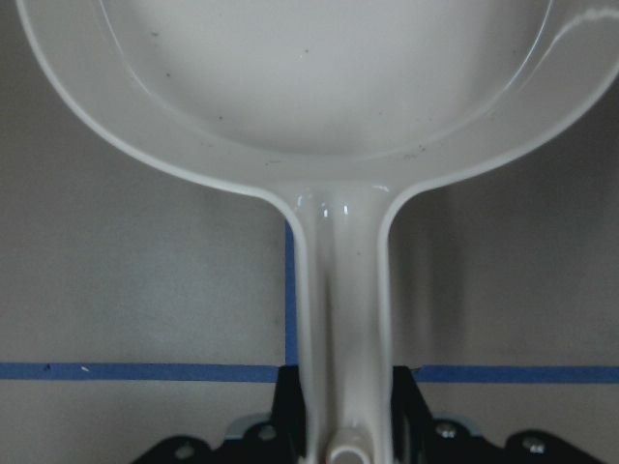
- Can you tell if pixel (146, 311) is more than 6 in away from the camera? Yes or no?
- yes
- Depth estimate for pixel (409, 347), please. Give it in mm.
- Estimated at 245 mm.
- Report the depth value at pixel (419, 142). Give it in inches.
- I'd say 7.7 in.
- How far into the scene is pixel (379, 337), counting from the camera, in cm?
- Its depth is about 14.4 cm.
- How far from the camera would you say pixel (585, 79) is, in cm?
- Close to 15.9 cm.
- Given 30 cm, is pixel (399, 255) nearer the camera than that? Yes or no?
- yes
